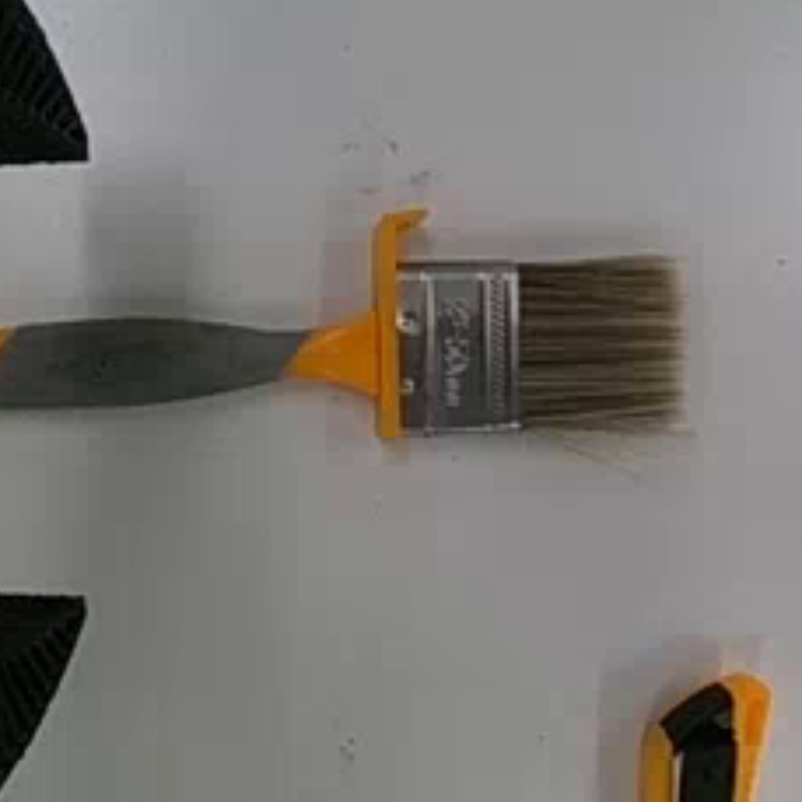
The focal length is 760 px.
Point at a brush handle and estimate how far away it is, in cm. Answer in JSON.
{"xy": [134, 362], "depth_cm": 20.6}
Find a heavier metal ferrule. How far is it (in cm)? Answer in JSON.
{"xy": [457, 295], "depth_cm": 21.4}
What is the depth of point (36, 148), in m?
0.20
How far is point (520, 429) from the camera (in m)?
0.23
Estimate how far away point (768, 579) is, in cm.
24.5
